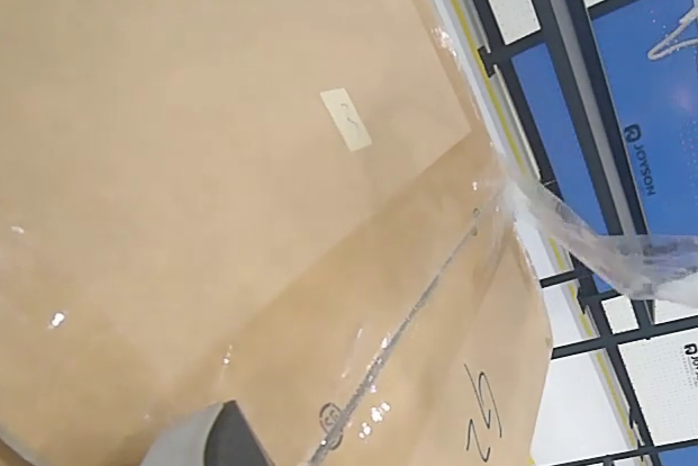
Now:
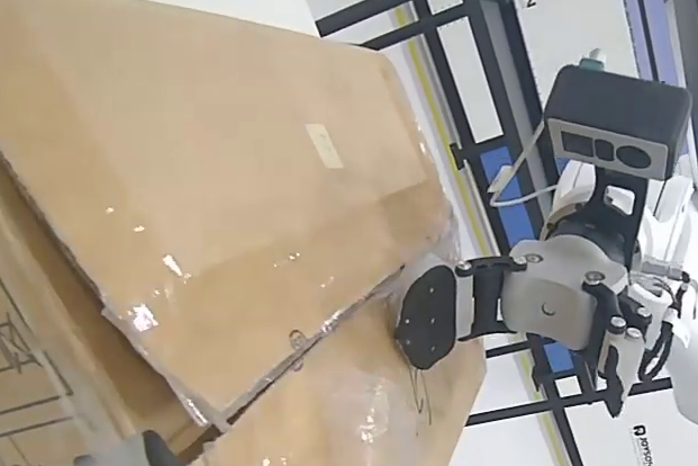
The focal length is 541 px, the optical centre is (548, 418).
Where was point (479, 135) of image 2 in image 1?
[510, 35]
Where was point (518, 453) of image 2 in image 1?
[566, 380]
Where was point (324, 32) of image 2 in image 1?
out of view
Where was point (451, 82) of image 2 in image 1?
out of view
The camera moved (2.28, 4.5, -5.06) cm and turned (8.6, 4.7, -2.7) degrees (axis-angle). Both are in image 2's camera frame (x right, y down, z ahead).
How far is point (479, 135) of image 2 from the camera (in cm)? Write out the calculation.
In image 1: (510, 35)
Lens distortion: too large to triangulate
Depth by eye ~ 296.7 cm
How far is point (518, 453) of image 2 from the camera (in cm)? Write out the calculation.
In image 1: (566, 380)
Lens distortion: small
With the camera's turn undone = (566, 380) rotated by (-8.6, -4.7, 2.7) degrees = (521, 461)
Shift in y = 461 - 453 = 8 px, too small to triangulate
Depth by eye ~ 294.7 cm
